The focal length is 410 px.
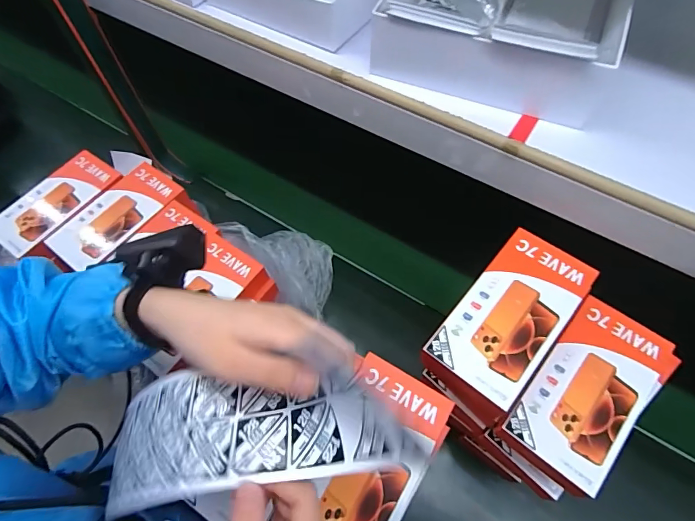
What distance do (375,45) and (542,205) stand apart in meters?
0.237

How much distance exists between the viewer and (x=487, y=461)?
0.617 metres

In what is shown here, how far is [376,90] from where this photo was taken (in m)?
0.441

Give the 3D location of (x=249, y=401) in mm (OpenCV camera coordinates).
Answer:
(-67, 96, 279)

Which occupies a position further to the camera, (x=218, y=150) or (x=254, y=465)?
(x=218, y=150)

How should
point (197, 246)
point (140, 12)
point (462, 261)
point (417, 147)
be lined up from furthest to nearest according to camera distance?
point (462, 261)
point (140, 12)
point (417, 147)
point (197, 246)

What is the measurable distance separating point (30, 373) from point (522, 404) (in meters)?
0.444

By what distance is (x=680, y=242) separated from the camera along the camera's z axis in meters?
0.376

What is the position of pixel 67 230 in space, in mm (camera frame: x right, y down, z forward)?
(-381, -40, 555)

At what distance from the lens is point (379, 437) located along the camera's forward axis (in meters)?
0.222

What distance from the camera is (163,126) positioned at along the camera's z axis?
997 mm

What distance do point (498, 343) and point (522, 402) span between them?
0.068 metres

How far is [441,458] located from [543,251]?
380 mm

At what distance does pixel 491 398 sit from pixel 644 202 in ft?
0.723

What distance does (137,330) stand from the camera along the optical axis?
29.6 centimetres

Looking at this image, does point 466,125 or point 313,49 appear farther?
point 313,49

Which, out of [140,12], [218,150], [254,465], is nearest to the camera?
[254,465]

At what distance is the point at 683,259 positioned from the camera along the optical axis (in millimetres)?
387

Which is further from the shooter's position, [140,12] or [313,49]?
[140,12]

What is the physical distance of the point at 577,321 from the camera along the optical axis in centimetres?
44.9

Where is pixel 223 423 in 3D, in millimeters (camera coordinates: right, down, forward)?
(-83, 109, 275)

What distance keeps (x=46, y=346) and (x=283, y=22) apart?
1.475 ft

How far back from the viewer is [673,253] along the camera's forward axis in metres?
0.389
